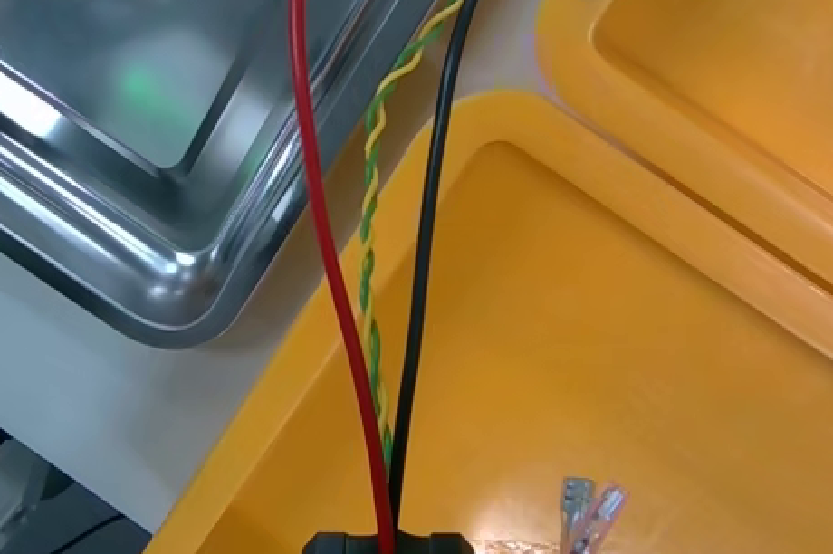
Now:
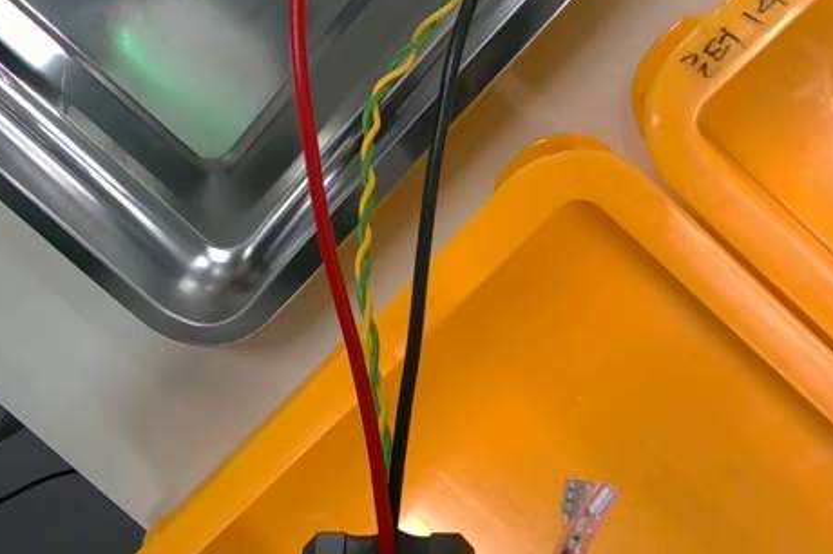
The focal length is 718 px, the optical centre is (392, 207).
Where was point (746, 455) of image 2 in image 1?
[741, 391]
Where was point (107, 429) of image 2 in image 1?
[115, 448]
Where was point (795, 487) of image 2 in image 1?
[798, 419]
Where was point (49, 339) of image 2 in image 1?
[49, 366]
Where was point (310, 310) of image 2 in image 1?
[285, 302]
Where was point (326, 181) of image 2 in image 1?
[276, 171]
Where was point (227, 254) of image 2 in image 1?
[194, 257]
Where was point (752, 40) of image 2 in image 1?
out of view
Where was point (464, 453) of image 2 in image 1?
[457, 427]
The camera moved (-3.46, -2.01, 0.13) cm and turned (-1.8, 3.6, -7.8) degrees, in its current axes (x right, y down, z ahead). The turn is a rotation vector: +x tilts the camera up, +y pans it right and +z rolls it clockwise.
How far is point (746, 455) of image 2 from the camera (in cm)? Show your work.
Same point in image 1: (741, 391)
Lens distortion: small
Without the rotation = (741, 391) rotated by (1.8, -3.6, 7.8) degrees = (659, 404)
Shift in x = 659 - 746 = -87 px
Pixels from centre = 659 - 392 = 267 px
Depth = (focal length * move right - pixels from centre * move ahead) / shift = (718 * (-3.46) - 267 * 0.13) / (-87) = (-2484.28 - 34.71) / (-87) = -2518.99 / (-87) = 29.0 cm
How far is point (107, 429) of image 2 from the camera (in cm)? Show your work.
Same point in image 1: (115, 448)
Lens distortion: small
Without the rotation = (115, 448) rotated by (1.8, -3.6, 7.8) degrees = (35, 386)
Shift in x = 35 - 107 = -72 px
Pixels from centre = 35 - 392 = -357 px
Depth = (focal length * move right - pixels from centre * move ahead) / shift = (718 * (-3.46) - (-357) * 0.13) / (-72) = (-2484.28 - (-46.41)) / (-72) = -2437.87 / (-72) = 33.9 cm
